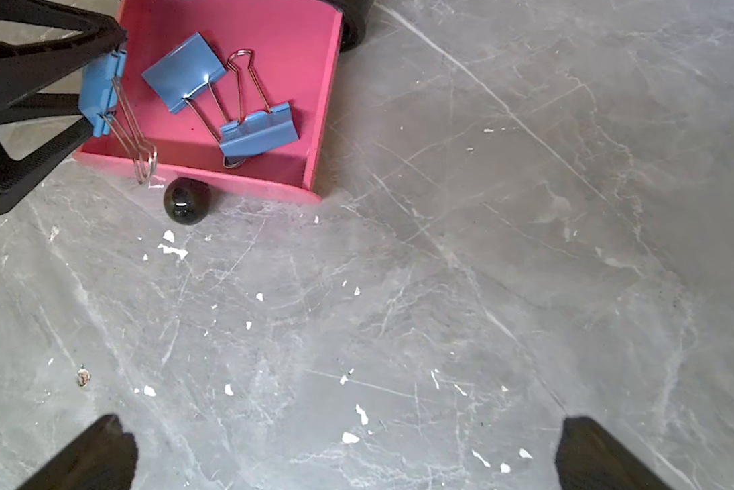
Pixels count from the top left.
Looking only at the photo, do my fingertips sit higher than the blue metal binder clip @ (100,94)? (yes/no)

no

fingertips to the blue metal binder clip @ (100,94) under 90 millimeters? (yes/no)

no

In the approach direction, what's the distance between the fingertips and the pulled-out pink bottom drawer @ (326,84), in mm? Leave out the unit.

221

